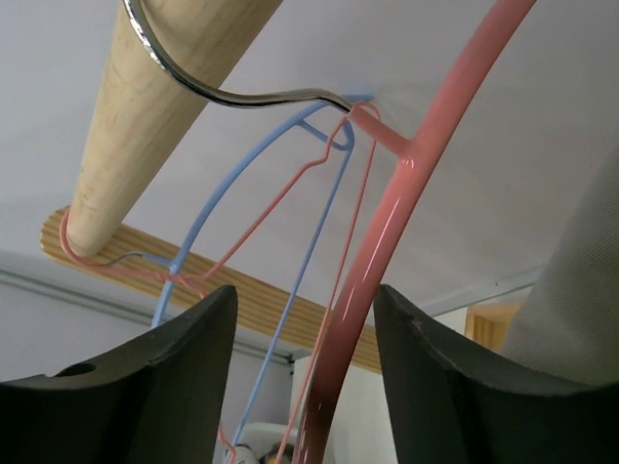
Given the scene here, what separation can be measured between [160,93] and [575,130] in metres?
0.424

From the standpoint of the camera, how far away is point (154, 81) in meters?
0.101

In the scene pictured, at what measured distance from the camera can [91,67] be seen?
401 mm

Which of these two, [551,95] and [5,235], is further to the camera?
[5,235]

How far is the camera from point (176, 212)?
1.886 ft

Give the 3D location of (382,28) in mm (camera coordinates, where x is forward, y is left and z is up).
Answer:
(329, -60, 168)

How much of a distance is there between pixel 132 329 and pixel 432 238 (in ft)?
2.266

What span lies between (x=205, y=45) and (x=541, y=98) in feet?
1.230

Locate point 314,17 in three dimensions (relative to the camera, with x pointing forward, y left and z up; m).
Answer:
(0.328, -0.004, 0.175)

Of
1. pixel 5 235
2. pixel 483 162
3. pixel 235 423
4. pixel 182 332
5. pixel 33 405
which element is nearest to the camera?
pixel 33 405

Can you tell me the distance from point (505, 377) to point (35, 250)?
0.833 metres

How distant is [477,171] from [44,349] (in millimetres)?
842

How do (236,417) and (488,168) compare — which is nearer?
(488,168)

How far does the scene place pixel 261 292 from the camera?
0.383m

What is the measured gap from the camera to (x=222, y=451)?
88.4 centimetres

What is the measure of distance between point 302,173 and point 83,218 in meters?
0.296

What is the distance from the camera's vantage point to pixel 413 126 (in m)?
0.410

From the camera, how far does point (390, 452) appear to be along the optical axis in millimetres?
669

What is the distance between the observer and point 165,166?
493mm

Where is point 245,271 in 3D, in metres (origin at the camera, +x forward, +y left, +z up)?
(0.708, 0.112, -0.070)

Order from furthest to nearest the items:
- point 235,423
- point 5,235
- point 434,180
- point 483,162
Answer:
point 235,423 → point 5,235 → point 434,180 → point 483,162

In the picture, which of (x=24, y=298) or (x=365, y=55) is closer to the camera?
(x=365, y=55)

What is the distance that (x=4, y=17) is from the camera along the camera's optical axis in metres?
0.371
